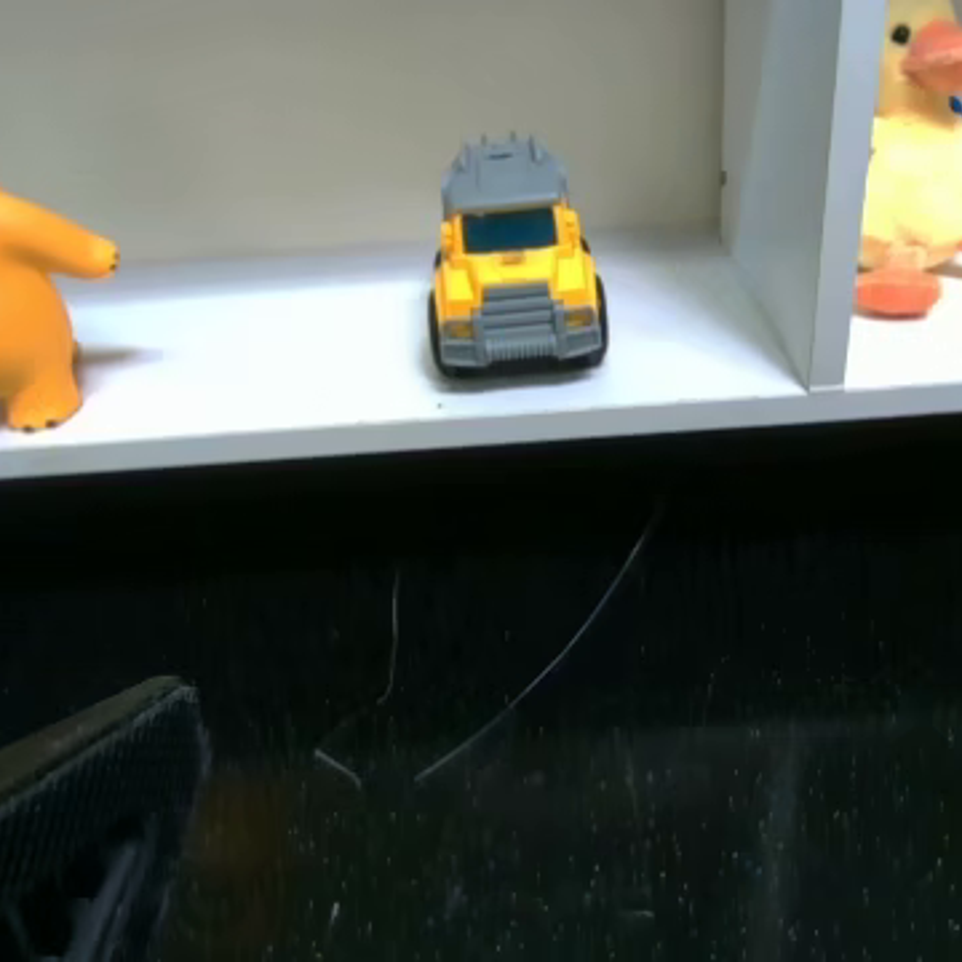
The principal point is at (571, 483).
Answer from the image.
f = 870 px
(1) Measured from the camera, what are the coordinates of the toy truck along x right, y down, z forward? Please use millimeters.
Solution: (-19, -64, 300)
